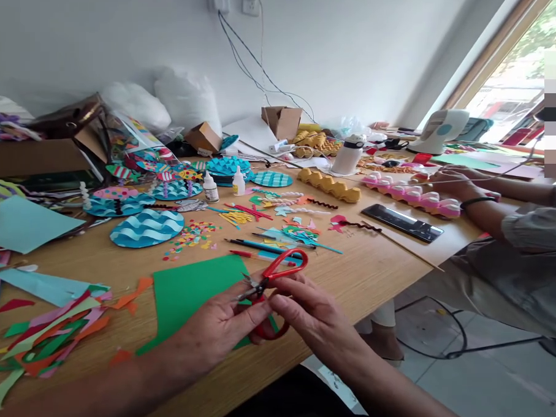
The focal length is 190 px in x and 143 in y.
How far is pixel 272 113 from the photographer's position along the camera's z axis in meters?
1.015

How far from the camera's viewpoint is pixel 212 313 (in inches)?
6.35

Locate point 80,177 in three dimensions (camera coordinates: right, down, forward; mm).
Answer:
(-537, -111, 478)

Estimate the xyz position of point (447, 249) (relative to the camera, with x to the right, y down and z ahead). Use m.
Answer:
(0.354, 0.115, 0.434)

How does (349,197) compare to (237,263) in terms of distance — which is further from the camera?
(349,197)

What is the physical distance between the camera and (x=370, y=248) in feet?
1.354

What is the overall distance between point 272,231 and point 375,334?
78.7cm

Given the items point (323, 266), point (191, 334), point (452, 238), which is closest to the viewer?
point (191, 334)

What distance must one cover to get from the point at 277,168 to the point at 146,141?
0.459m

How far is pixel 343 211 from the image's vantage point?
526 millimetres

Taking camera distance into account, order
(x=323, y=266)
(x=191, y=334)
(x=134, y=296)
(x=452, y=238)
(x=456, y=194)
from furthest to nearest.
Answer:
(x=456, y=194), (x=452, y=238), (x=323, y=266), (x=134, y=296), (x=191, y=334)

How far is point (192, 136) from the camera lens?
2.638 feet

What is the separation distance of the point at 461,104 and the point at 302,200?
2533mm

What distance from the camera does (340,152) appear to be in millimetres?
753

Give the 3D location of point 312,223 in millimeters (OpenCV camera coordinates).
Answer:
(81, 48, 465)

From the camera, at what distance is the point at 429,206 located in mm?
560

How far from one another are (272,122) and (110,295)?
1.130 metres

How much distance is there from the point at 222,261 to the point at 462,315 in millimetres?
1347

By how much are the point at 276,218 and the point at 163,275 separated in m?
0.277

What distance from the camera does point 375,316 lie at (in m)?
0.752

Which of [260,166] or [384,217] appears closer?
[384,217]

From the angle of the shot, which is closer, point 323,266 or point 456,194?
point 323,266

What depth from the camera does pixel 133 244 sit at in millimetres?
344
